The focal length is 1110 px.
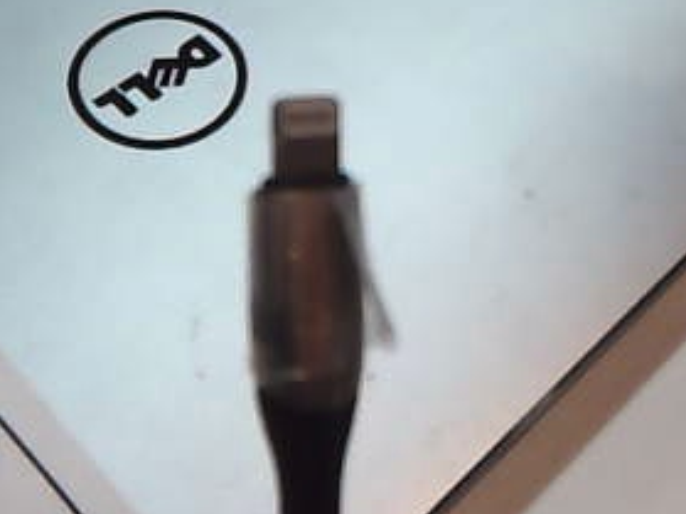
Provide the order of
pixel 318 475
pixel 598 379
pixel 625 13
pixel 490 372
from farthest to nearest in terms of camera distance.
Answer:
pixel 625 13 → pixel 598 379 → pixel 490 372 → pixel 318 475

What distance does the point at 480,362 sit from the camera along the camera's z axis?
0.227 meters

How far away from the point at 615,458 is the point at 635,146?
0.231ft

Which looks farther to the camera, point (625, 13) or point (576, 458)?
point (625, 13)

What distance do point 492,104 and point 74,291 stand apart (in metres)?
0.102

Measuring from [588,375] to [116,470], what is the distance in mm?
102

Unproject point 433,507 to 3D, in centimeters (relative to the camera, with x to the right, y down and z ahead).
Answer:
(1.7, 4.7, 21.5)

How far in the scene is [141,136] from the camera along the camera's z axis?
0.819 ft

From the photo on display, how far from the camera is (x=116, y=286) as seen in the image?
23.2cm

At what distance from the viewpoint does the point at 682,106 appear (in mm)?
260

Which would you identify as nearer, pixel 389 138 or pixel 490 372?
pixel 490 372

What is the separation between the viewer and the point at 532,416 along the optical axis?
0.749ft

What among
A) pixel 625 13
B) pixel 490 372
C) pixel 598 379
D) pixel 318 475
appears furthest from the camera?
pixel 625 13

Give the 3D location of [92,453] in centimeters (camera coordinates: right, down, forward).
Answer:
(-4.6, 3.6, 21.5)

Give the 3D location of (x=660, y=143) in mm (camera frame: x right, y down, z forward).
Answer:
(74, -26, 254)

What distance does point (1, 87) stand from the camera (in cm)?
25.5

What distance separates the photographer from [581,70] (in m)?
0.264

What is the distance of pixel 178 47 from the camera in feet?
0.861

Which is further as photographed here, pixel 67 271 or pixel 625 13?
pixel 625 13

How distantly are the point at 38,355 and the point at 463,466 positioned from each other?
85 mm

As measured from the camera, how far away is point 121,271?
23.4 cm

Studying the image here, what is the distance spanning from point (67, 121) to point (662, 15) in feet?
0.482
